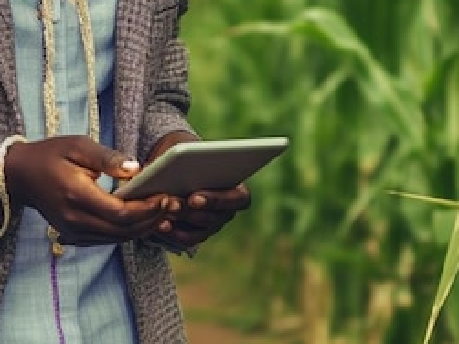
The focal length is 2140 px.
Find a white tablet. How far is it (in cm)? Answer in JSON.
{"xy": [203, 167], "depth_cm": 202.3}
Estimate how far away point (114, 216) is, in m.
1.99
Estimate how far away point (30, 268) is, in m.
2.14
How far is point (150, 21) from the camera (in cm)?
220.4
